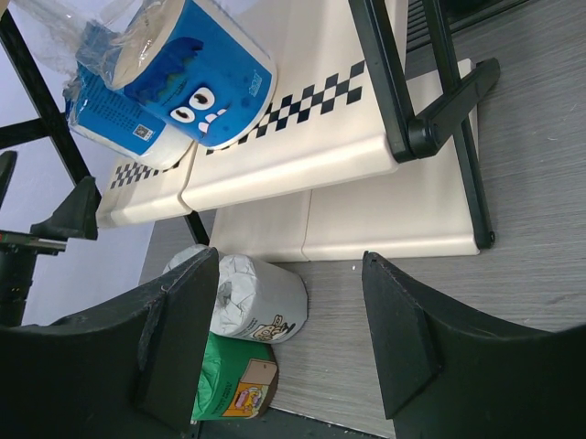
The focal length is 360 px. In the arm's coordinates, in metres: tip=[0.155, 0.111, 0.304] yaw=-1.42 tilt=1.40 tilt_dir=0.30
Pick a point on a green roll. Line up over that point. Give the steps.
Green roll: pixel (236, 386)
Going straight down, the gripper lands at: (484, 341)
Offset right in the image: about -0.268 m
Offset up in the image: about -0.038 m
Image right, in the arm's axes = (cos(yaw), sin(yaw)) = (cos(-1.42), sin(-1.42)) = (0.150, -0.989)
Image up, in the arm's axes = (-sin(yaw), cos(yaw)) = (0.989, 0.150)
Move = offset right * image right + offset up * image up = -0.268 * (0.150, -0.989) + (-0.038) * (0.989, 0.150) = (-0.078, 0.259) m
Goal = tip + move = (0.155, 0.111) + (-0.078, 0.259) = (0.077, 0.370) m
Distance to move = sqrt((-0.078)^2 + 0.259^2) = 0.270 m
Lined up to begin with (within 0.02 m)? 0.270 >= 0.02, so no
